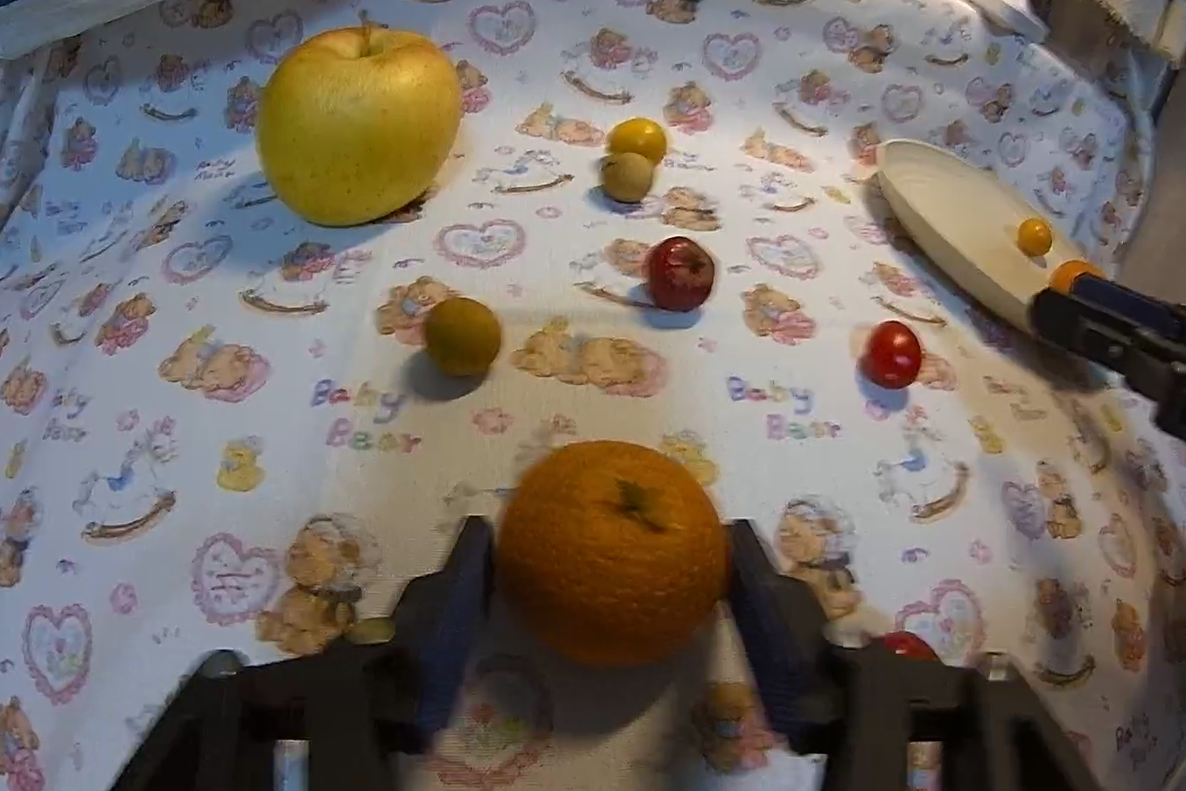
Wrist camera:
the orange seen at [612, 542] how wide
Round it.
The orange seen at [612, 542] is roughly 4 cm across.

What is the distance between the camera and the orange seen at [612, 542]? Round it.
The camera depth at the orange seen at [612, 542] is 9 cm.

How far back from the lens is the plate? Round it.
From the lens, the plate is about 29 cm away.

